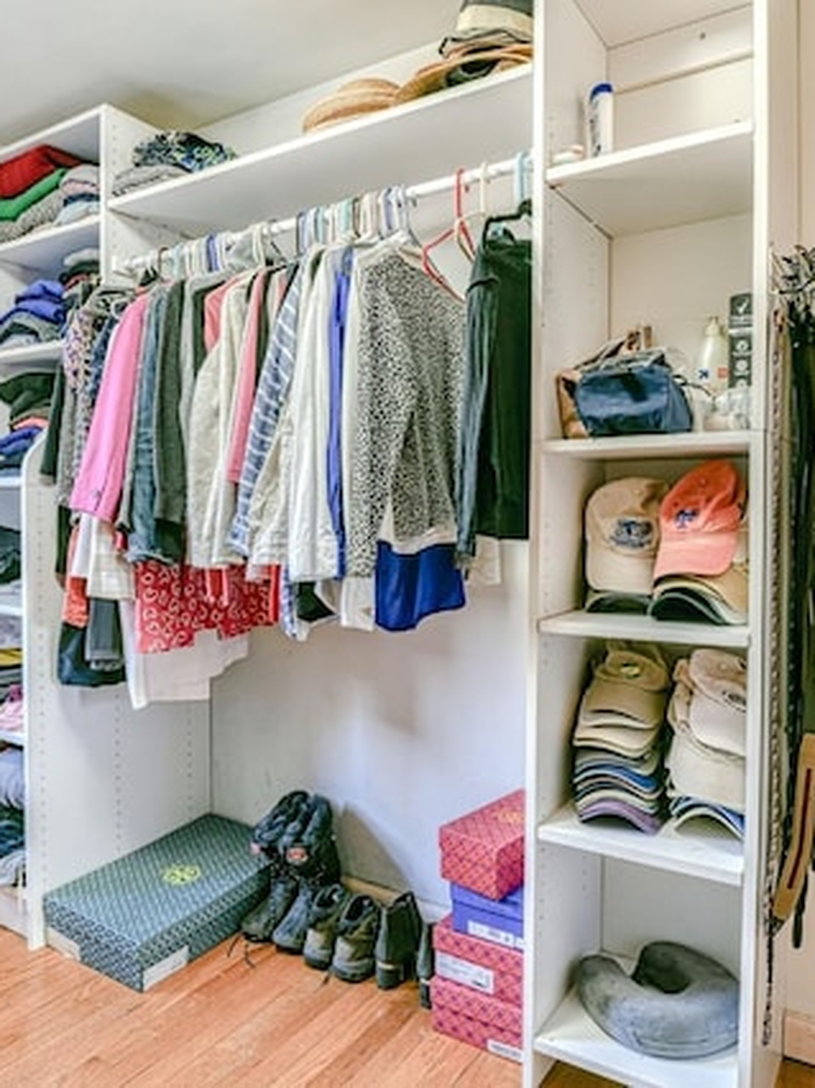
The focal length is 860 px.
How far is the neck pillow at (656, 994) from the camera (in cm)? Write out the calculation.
Edges: (574, 992), (739, 992)
Physical span across the line of sight: about 30.0 cm
Span in pixels = 739 - 574 = 165 px
Depth = focal length * physical span / span in pixels = 860 * 30.0 / 165 = 156.4 cm
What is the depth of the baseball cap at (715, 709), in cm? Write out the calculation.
Edges: (713, 648), (713, 749)
Physical span across the line of sight: about 17.6 cm
Span in pixels = 749 - 648 = 101 px
Depth = focal length * physical span / span in pixels = 860 * 17.6 / 101 = 149.9 cm
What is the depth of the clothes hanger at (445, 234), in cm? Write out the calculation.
Edges: (458, 170), (439, 283)
Physical span across the line of sight: about 22.4 cm
Span in pixels = sqrt((458 - 439)^2 + (283 - 170)^2) = 115 px
Depth = focal length * physical span / span in pixels = 860 * 22.4 / 115 = 167.5 cm
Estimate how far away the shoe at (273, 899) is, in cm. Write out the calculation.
Edges: (285, 868), (247, 941)
Physical span across the line of sight: about 21.0 cm
Span in pixels = sqrt((285 - 247)^2 + (941 - 868)^2) = 82 px
Depth = focal length * physical span / span in pixels = 860 * 21.0 / 82 = 220.2 cm
